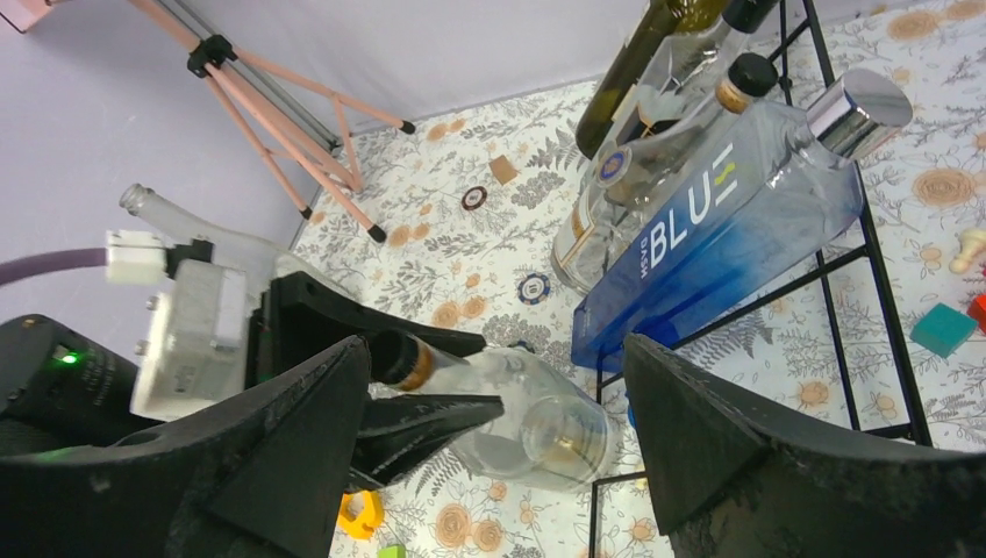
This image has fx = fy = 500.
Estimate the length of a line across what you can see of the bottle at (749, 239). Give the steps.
True span ≈ 7.5 cm
Edges: (690, 176), (782, 273)
Span in pixels = √((782 - 690)² + (273 - 176)²) = 134 px
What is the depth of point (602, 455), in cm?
41.2
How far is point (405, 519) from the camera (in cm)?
51.3
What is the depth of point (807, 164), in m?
0.23
